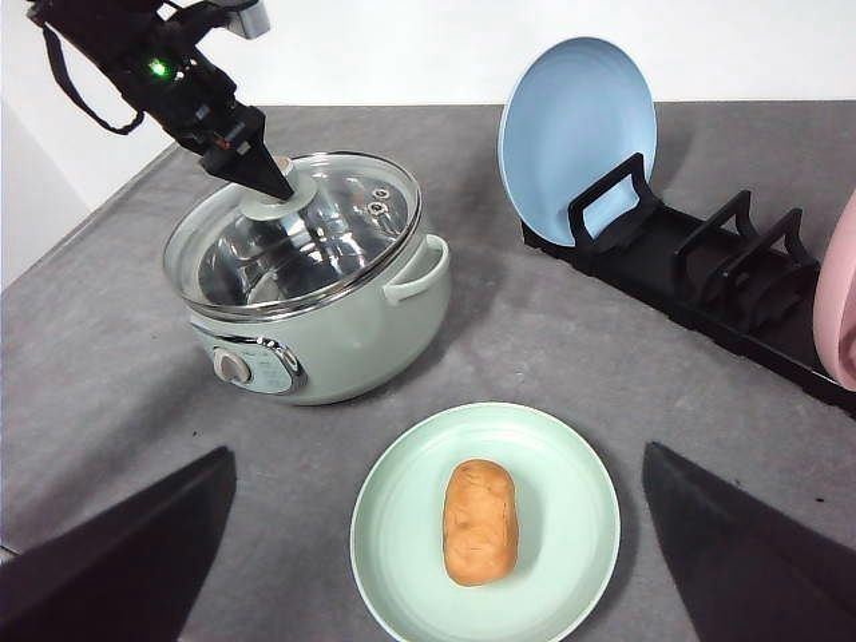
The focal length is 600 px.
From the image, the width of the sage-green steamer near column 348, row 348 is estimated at 21 cm.
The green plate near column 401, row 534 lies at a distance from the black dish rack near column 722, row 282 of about 34 cm.
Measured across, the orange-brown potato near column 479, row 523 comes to 5 cm.
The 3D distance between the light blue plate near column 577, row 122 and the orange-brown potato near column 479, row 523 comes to 42 cm.
